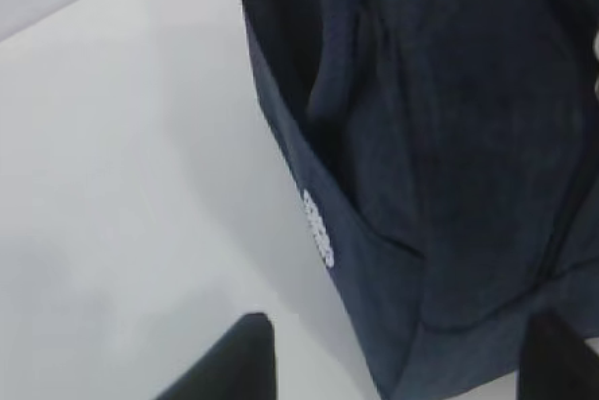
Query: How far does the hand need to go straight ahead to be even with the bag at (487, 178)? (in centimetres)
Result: 6.9cm
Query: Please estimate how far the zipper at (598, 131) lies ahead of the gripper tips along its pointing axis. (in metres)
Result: 0.073m
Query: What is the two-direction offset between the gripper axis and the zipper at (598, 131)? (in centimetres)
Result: 5.5cm to the right and 2.2cm up
